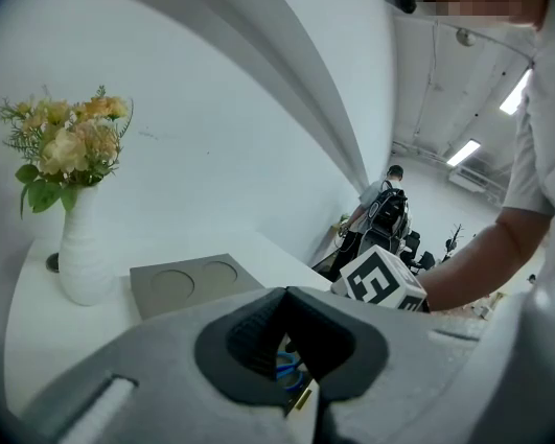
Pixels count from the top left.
### Give the 3D distance separating the white wall at x=213, y=104 and the surface at x=372, y=143. Use millimeters. Answer in JSON.
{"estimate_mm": 1559}

### How much distance lies between the surface at x=224, y=78 and the surface at x=414, y=197, point to point? Use millimeters. Answer in JSON.
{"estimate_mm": 4637}

### How far does the camera sit from the white wall at x=213, y=104? Use millimeters. Answer in JSON.
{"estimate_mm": 371}

### Work out how far the surface at x=243, y=275 is from the camera's viewpoint. Use millimeters. Answer in JSON.
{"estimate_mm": 373}

### Estimate depth: the surface at x=414, y=197. Use millimeters. Answer in JSON.
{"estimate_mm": 3204}

### Which is the more faraway one, the surface at x=347, y=284 or the surface at x=372, y=143? Answer in JSON.
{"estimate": "surface at x=372, y=143"}

